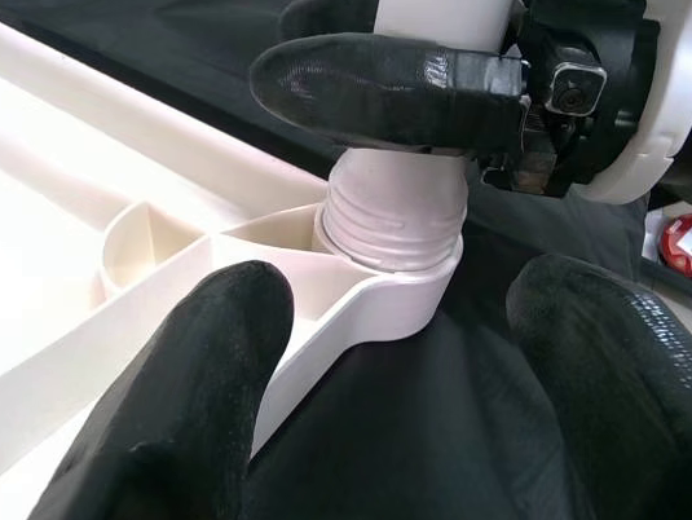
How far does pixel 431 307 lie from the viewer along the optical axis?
0.179 m

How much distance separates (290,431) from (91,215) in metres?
0.104

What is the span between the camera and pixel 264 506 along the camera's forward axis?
0.440 feet

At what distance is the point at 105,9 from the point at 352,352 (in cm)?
28.6

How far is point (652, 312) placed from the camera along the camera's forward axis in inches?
2.69

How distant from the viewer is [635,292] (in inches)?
2.88

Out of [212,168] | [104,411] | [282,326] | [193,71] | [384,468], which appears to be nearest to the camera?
[104,411]

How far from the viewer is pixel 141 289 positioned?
5.68 inches

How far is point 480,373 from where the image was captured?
0.574 ft

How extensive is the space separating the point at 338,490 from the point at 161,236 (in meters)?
0.101

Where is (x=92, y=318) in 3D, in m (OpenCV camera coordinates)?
(-0.064, 0.015, 0.133)

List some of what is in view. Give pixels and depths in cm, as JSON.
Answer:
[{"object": "round socket", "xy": [387, 282], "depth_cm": 16.3}]

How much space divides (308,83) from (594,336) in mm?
71

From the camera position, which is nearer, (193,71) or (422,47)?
(422,47)

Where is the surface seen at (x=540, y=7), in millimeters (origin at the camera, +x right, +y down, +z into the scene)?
(44, -57, 116)

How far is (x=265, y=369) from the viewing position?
0.083 metres

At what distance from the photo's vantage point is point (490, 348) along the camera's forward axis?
0.184 meters

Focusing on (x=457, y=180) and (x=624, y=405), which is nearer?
(x=624, y=405)
